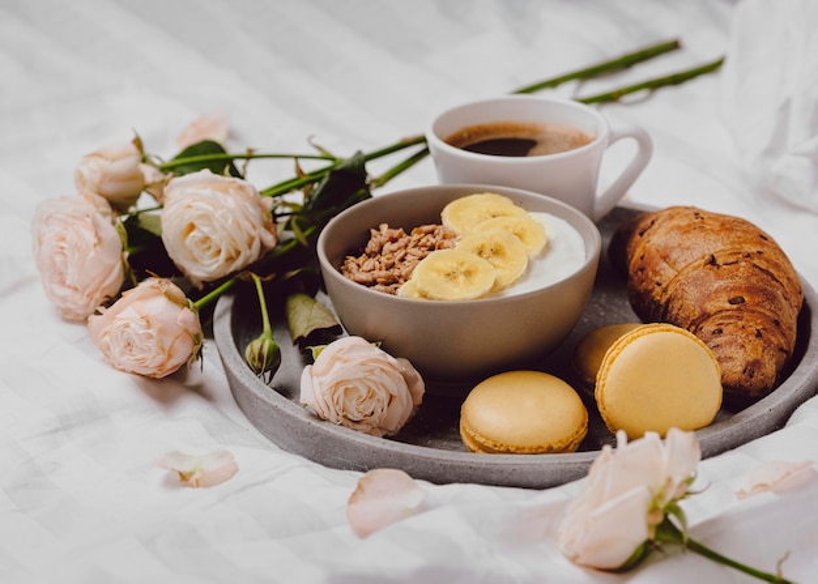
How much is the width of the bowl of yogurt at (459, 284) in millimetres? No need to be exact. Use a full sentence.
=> A gripper closing on the bowl of yogurt at (459, 284) needs an opening of about 117 mm.
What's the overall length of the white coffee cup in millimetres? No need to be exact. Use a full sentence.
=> At its longest, the white coffee cup measures roughly 109 mm.
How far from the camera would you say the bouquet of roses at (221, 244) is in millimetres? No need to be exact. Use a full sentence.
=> The range from the camera to the bouquet of roses at (221, 244) is 742 mm.
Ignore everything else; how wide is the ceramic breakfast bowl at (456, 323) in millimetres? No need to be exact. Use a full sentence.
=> The width of the ceramic breakfast bowl at (456, 323) is 112 mm.
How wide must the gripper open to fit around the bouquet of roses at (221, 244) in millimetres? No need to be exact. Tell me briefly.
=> The bouquet of roses at (221, 244) is roughly 148 mm across.
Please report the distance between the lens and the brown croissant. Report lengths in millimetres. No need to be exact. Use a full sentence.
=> Along the camera's viewing axis, the brown croissant is 697 mm out.
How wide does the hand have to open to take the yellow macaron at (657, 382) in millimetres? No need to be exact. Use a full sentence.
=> The real width of the yellow macaron at (657, 382) is roughly 51 mm.
